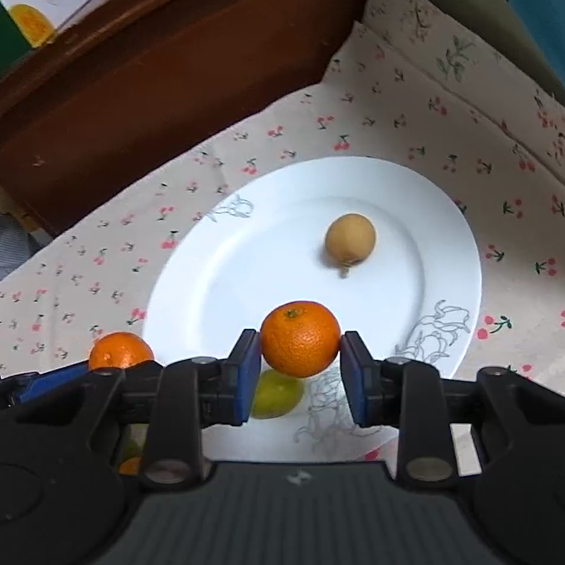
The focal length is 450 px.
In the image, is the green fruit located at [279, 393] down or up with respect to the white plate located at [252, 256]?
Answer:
down
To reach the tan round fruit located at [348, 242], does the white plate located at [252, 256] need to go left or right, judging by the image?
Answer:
right
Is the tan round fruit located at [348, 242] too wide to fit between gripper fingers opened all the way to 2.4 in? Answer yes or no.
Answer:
no
